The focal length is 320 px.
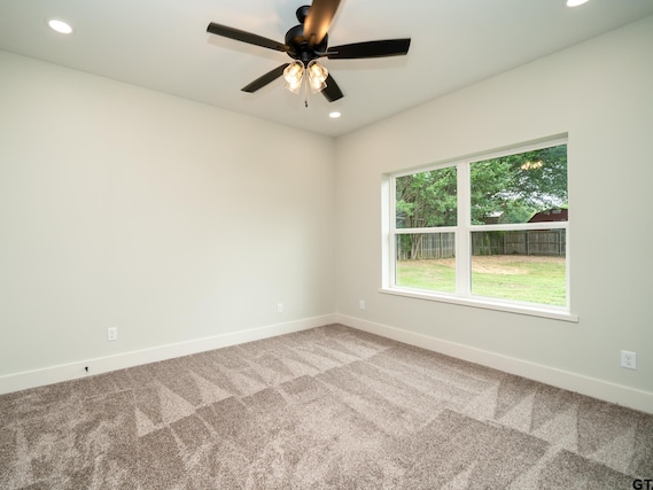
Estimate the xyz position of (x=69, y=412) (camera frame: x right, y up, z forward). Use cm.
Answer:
(-181, -118, 222)

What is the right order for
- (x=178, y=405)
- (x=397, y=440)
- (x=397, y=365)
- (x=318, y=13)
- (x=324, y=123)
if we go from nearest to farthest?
(x=318, y=13) < (x=397, y=440) < (x=178, y=405) < (x=397, y=365) < (x=324, y=123)

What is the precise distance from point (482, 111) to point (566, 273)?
1655 millimetres

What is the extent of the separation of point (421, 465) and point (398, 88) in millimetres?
3134

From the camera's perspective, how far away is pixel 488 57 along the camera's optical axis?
8.86 ft

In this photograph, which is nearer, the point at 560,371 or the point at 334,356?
the point at 560,371

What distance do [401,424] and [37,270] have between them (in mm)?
3107

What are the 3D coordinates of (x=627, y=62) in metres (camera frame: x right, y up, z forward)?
(2.16, 1.31, 2.32)

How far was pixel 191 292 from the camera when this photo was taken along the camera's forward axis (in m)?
3.43

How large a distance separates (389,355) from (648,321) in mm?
2033

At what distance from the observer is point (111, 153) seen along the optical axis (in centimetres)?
297

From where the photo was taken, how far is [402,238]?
410 centimetres

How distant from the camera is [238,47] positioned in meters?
2.52

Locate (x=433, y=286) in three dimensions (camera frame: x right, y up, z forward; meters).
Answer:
(1.24, -0.48, 3.74)

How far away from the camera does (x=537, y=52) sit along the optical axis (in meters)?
2.63

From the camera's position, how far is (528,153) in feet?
9.72

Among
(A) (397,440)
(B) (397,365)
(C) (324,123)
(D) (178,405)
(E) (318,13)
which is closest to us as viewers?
(E) (318,13)

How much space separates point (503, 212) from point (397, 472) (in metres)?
2.52

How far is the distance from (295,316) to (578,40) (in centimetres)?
391

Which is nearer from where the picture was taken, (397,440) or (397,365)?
(397,440)

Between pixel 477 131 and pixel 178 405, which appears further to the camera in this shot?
pixel 477 131

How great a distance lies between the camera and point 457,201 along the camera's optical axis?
3.49 m

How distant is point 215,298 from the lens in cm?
360
